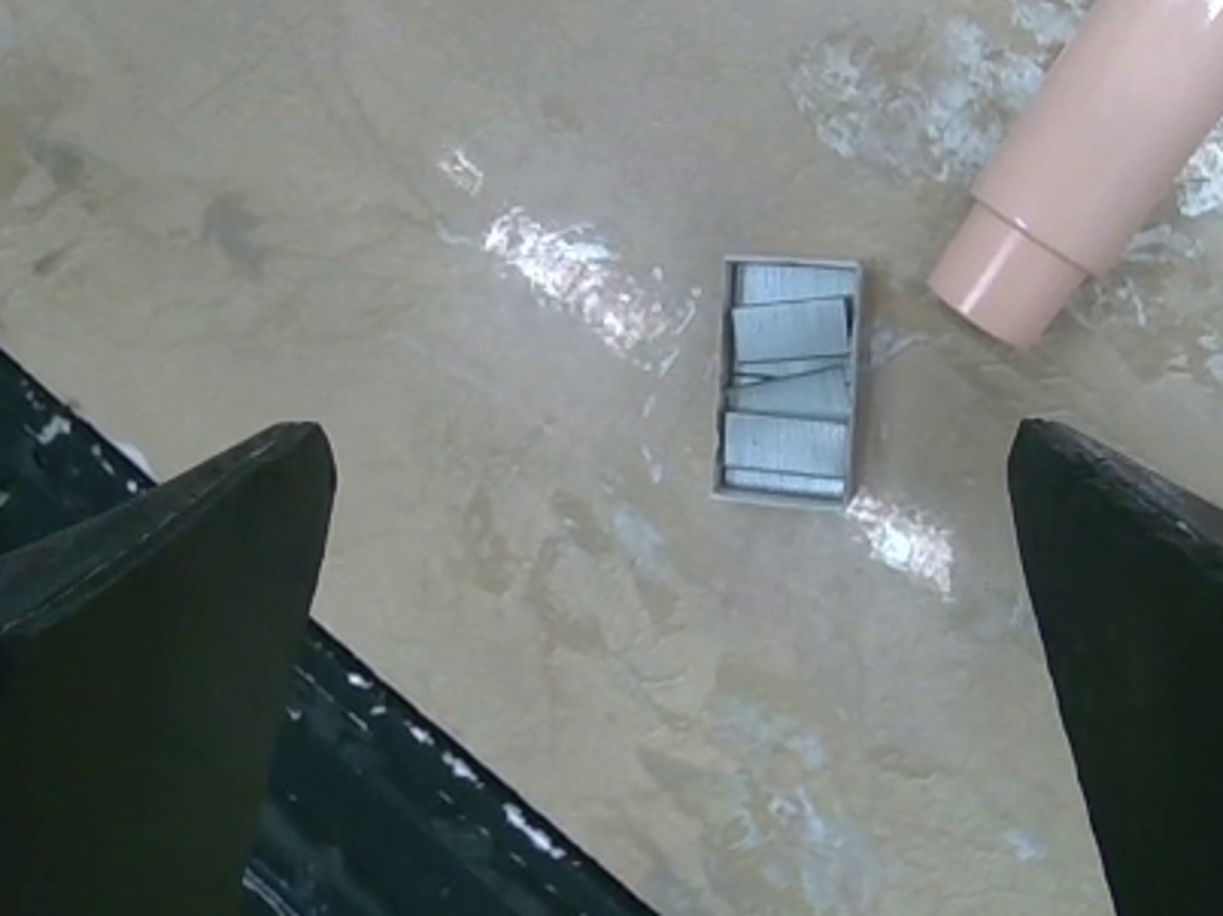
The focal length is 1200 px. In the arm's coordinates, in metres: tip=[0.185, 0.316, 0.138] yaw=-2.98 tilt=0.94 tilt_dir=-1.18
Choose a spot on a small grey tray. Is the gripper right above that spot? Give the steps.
Small grey tray: pixel (790, 319)
Going straight down, the gripper lands at: (828, 402)
Offset right in the image ≈ -0.007 m
Offset up in the image ≈ 0.017 m
Image right, in the arm's axes = (cos(yaw), sin(yaw)) = (cos(-2.98), sin(-2.98)) = (-0.987, -0.161)
Image up, in the arm's axes = (-sin(yaw), cos(yaw)) = (0.161, -0.987)
Move = offset right * image right + offset up * image up = -0.007 * (-0.987, -0.161) + 0.017 * (0.161, -0.987) = (0.010, -0.016) m
Goal = tip + move = (0.185, 0.316) + (0.010, -0.016) = (0.195, 0.300) m
Distance to move = sqrt(0.010^2 + (-0.016)^2) = 0.019 m
Lined up (within 0.02 m)? 0.019 < 0.02, so yes
